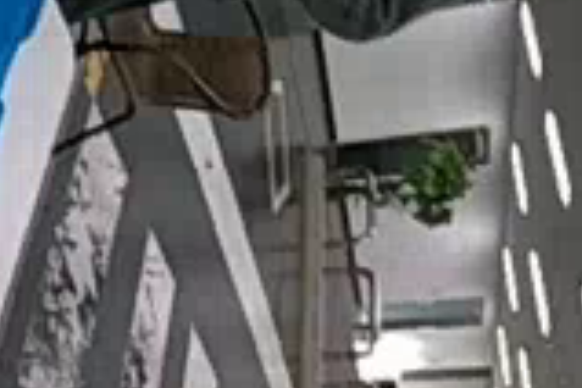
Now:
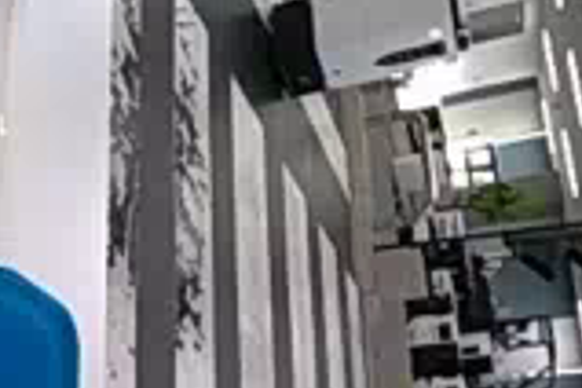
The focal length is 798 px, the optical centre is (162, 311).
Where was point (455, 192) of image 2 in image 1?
out of view
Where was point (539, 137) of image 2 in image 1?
out of view
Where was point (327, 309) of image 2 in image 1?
out of view
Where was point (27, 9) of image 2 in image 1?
out of view
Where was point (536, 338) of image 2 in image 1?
out of view
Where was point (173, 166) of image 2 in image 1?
out of view
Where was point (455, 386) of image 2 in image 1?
out of view
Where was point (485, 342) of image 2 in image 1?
out of view
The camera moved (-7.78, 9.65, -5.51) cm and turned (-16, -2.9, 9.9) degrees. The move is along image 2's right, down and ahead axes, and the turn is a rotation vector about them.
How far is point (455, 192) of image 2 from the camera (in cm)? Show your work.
Match in image 1: out of view, so can't triangulate
Depth ≈ 1089.4 cm
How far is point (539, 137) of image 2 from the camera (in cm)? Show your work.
Match in image 1: out of view, so can't triangulate
Depth ≈ 1048.7 cm
